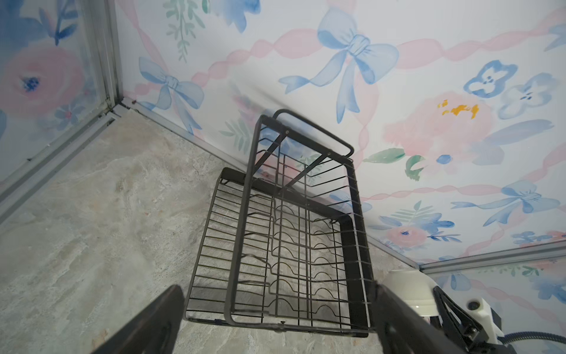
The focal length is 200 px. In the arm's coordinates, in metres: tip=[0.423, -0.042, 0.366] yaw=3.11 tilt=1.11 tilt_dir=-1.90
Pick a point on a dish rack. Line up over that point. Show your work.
Dish rack: pixel (258, 245)
Where the gripper would land: (176, 308)
Error right in the picture ≈ 0.152 m
Error up in the picture ≈ 0.125 m
Picture right, in the arm's axes = (cos(yaw), sin(yaw)) = (cos(3.11), sin(3.11)) = (-1.000, 0.032)
Picture up, in the arm's axes = (-sin(yaw), cos(yaw)) = (-0.032, -1.000)
Move = error right * picture right + error up * picture up = 0.152 * (-1.000, 0.032) + 0.125 * (-0.032, -1.000) = (-0.156, -0.120) m
Target = tip + move = (0.423, -0.042) + (-0.156, -0.120) = (0.267, -0.162) m
Distance to move = sqrt((-0.156)^2 + (-0.120)^2) = 0.197 m
Lined up to begin with (within 0.02 m)? 0.197 >= 0.02, so no
